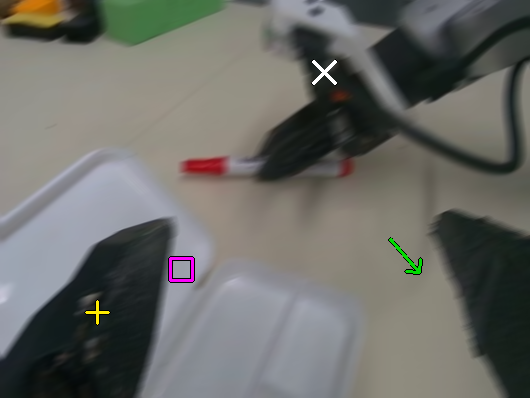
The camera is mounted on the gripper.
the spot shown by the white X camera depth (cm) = 18.5
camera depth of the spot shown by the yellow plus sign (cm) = 6.3
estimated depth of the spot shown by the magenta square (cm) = 22.0
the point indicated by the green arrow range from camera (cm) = 24.4
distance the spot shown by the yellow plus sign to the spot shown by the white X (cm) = 15.5
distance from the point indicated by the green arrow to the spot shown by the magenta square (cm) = 14.6
